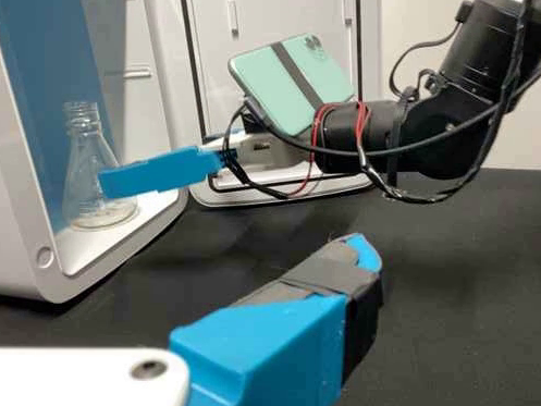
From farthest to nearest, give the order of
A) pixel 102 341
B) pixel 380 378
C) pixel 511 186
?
pixel 511 186
pixel 102 341
pixel 380 378

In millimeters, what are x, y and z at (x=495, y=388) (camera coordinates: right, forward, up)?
(148, 320, -121)

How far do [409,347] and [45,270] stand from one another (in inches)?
12.20

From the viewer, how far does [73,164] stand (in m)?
0.55

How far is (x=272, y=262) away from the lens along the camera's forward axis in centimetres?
50.1

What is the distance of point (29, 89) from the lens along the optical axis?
1.769 ft

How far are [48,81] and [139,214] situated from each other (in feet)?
0.58

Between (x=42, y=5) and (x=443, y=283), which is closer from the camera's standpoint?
(x=443, y=283)

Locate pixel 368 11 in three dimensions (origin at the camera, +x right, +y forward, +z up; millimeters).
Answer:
(117, 581, 229)

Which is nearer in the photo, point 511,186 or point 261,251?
point 261,251

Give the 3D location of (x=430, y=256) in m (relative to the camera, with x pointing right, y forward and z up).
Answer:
(0.160, 0.484, -0.053)

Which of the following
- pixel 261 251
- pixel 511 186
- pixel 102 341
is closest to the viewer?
pixel 102 341

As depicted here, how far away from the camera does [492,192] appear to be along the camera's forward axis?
620 millimetres

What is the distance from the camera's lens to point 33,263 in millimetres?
421

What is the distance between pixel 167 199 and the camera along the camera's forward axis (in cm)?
62.3

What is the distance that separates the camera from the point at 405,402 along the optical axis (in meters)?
0.32

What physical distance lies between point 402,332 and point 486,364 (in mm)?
63

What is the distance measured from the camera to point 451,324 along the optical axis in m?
0.38

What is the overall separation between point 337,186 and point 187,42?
0.26 metres

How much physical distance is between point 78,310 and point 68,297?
0.01 m

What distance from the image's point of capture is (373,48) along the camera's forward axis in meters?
0.60

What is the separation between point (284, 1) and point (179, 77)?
15.3 centimetres

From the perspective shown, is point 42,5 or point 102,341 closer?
point 102,341
